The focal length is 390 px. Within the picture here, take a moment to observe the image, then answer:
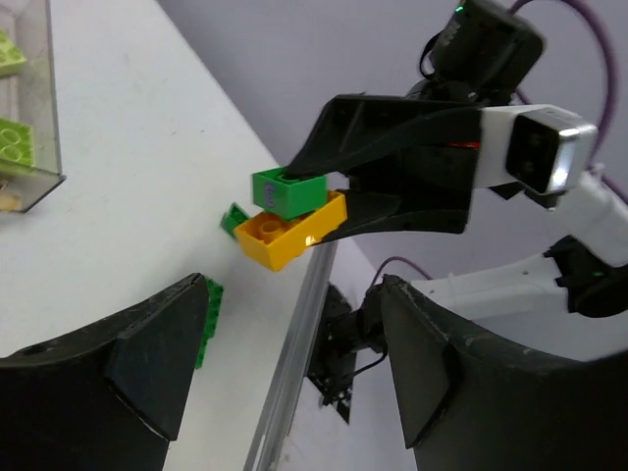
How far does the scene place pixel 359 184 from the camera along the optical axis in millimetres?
300

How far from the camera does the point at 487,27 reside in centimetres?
26.8

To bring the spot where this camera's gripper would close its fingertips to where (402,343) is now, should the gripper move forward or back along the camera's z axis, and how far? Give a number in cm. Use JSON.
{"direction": "back", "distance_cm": 3.6}

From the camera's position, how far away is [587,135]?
0.213 metres

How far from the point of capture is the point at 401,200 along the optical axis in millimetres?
278

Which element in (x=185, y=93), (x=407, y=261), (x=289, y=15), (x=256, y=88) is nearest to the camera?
(x=185, y=93)

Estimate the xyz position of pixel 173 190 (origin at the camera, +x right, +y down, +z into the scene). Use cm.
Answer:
(-16.4, -5.9, 47.1)

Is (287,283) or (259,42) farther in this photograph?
(259,42)

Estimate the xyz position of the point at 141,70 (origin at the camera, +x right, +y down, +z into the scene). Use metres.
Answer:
(-0.220, -0.226, 0.510)

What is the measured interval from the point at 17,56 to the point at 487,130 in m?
0.396

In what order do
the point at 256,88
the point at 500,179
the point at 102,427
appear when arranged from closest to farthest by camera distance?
1. the point at 102,427
2. the point at 500,179
3. the point at 256,88

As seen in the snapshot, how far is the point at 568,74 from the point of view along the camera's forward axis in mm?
585

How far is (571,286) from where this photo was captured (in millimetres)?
458

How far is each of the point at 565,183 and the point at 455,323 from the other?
18.8cm

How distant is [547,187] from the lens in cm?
23.1

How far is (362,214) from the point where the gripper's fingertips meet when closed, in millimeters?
130

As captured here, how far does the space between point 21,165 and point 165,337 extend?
0.775 feet

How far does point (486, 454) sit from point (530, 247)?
853 mm

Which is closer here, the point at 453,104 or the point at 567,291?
the point at 453,104

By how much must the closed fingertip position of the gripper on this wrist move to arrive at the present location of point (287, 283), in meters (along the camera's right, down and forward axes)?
(-0.025, 0.051, 0.450)

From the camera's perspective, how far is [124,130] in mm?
444

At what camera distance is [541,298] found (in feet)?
1.571

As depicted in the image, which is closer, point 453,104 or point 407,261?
point 453,104

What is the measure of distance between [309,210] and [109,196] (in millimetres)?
265

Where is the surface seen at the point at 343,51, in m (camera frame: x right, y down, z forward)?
(0.063, -0.319, 0.651)

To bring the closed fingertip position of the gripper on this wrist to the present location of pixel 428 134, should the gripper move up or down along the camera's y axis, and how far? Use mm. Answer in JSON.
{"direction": "up", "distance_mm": 81}

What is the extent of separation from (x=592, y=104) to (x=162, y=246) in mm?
677
